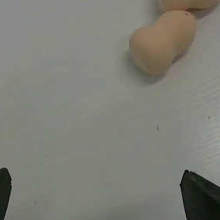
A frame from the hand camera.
The longest measurement of the sponges seen at 164,41 is around 6 cm.
The breadth of the sponges seen at 164,41 is about 3 cm.
The distance between the lens and the sponges seen at 164,41 is 22 cm.
